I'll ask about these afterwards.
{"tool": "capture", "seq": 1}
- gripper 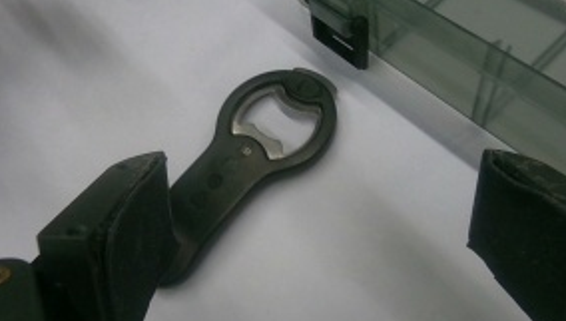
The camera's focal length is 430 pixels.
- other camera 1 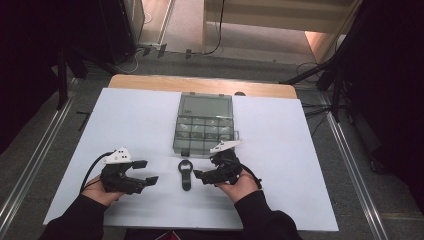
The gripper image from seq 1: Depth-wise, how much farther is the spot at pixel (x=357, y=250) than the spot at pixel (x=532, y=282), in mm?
63
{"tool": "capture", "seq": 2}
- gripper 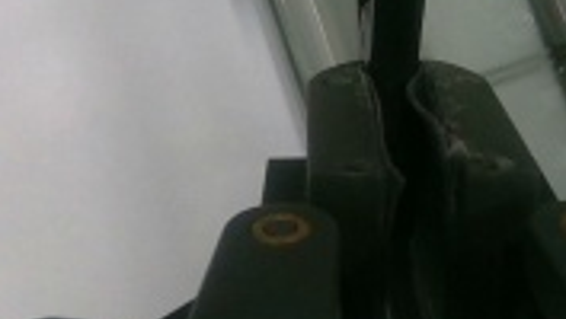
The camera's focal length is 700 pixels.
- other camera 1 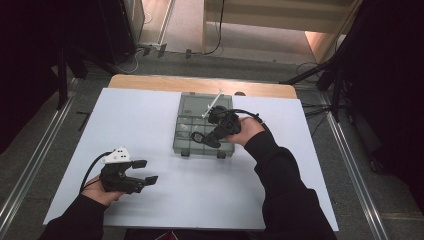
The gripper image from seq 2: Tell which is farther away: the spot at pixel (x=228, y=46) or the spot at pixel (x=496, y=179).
spot at pixel (x=228, y=46)
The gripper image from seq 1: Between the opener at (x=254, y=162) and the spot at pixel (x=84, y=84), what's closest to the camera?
opener at (x=254, y=162)
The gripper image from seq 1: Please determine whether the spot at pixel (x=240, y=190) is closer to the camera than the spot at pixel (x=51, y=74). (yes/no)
yes
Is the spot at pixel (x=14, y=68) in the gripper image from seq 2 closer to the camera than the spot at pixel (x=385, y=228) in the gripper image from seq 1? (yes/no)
no
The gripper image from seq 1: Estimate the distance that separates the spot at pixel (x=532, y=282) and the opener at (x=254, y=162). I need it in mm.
99
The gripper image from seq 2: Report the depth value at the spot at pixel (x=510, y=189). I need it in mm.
76
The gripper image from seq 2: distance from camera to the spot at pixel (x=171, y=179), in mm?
189
